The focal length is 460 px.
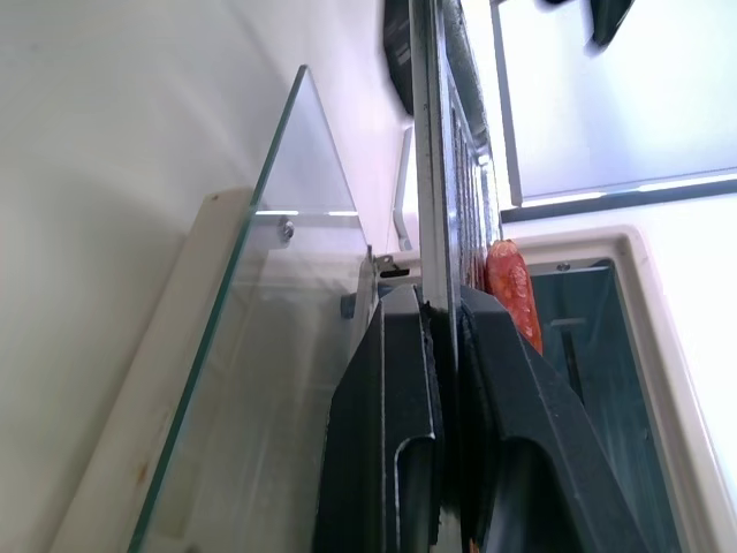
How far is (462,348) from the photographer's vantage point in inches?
2.80

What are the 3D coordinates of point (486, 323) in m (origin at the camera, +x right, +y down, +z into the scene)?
(0.019, 0.007, 0.071)

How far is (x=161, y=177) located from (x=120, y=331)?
6.5cm

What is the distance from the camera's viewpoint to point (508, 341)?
0.223ft

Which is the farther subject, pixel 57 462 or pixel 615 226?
pixel 615 226

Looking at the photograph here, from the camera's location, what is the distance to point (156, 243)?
17.4 centimetres

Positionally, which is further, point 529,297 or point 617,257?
point 617,257

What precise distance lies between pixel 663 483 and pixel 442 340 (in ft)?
0.587

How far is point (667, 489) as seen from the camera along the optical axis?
0.609 ft

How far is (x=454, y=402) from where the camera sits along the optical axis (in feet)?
0.227

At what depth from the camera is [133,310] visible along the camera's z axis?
6.22 inches

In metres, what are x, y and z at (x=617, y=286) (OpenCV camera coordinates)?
(0.139, 0.005, 0.245)

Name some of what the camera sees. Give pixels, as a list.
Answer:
- dropped door (230,381)

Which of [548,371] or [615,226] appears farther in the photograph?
[615,226]

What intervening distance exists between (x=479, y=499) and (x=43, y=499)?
0.120 m

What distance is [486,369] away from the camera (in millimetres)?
63

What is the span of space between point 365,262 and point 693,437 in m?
0.195

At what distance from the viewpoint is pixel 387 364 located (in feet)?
0.215
